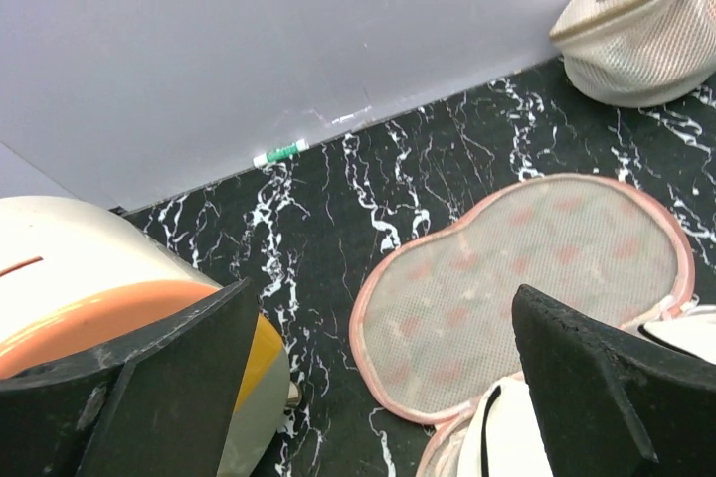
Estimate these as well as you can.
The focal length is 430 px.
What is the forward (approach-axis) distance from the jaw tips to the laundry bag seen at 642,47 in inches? Roughly 13.6 inches ahead of the tips.
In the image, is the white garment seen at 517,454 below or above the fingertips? The white garment seen at 517,454 appears below the fingertips in the image.
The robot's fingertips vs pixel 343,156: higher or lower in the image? In the image, the robot's fingertips appear lower than pixel 343,156.
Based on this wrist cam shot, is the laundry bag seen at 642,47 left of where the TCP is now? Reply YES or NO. NO
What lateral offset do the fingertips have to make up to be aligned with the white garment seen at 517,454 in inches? 3.6 inches right.
